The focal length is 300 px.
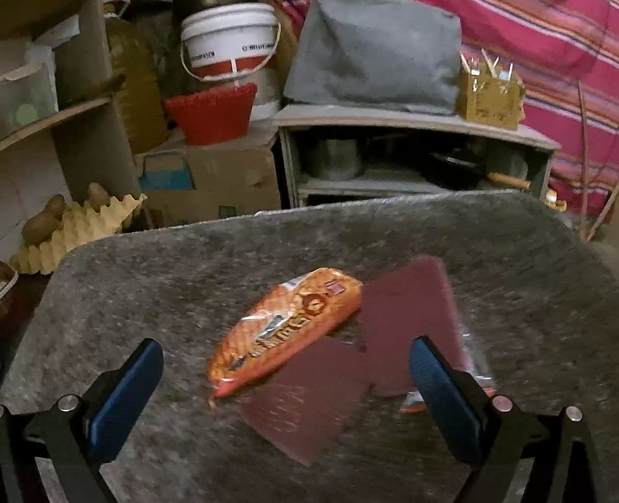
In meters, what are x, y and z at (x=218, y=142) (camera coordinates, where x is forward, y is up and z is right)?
(0.655, 0.259, -0.210)

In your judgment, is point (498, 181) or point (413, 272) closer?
point (413, 272)

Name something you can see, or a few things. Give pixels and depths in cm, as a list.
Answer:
- orange snack wrapper (284,332): 21.2 cm
- grey stone table (187,482): 13.1 cm

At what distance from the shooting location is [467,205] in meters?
0.371

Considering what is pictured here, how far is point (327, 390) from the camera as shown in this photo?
6.83 inches

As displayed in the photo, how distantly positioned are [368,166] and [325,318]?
763mm

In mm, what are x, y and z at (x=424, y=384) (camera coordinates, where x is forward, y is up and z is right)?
(96, -48, 43)

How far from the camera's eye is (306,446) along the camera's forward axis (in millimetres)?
147

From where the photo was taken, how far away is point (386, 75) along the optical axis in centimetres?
65.3

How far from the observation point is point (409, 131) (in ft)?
2.579

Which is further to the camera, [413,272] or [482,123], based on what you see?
[482,123]

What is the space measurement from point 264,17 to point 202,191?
55.5 centimetres

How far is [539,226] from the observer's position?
325 millimetres

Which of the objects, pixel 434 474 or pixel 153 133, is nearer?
pixel 434 474

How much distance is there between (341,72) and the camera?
715 millimetres

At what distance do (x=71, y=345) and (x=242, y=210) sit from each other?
1.591ft

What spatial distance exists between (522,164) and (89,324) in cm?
99.0

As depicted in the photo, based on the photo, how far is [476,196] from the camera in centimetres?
39.0
